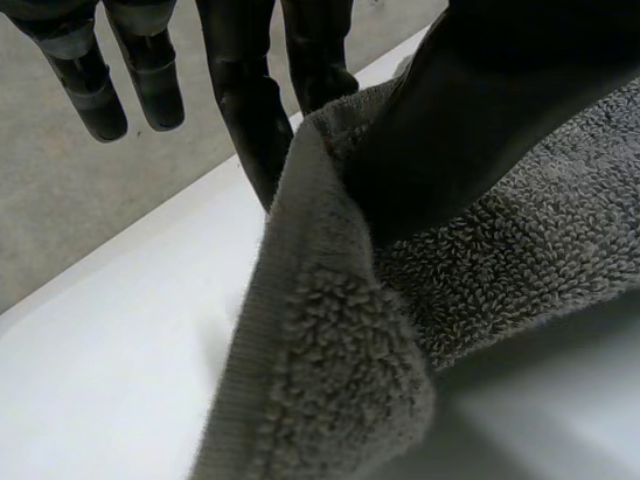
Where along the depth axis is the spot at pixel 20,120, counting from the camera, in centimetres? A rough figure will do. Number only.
58
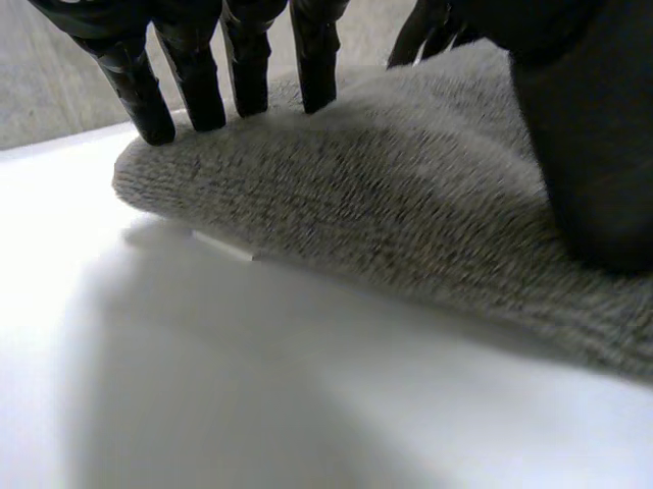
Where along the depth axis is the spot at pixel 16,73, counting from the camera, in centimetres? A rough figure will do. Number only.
52
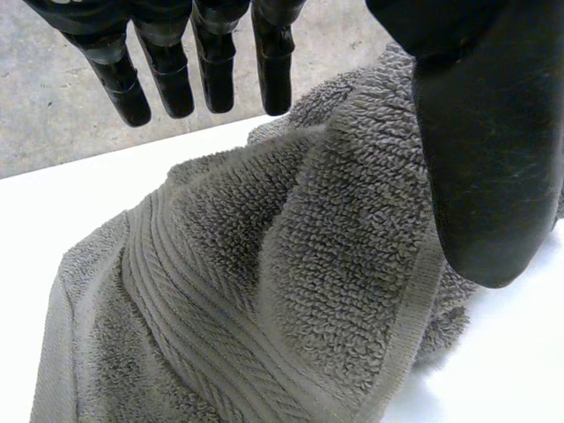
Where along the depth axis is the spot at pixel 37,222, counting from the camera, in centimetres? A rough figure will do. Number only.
43
